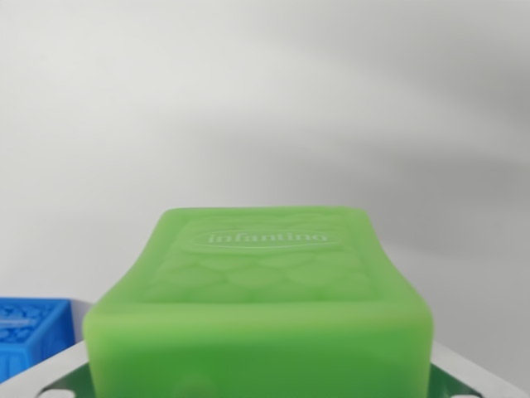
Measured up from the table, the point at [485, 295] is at 0.0 cm.
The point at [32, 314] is 1.7 cm above the table.
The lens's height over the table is 24.9 cm.
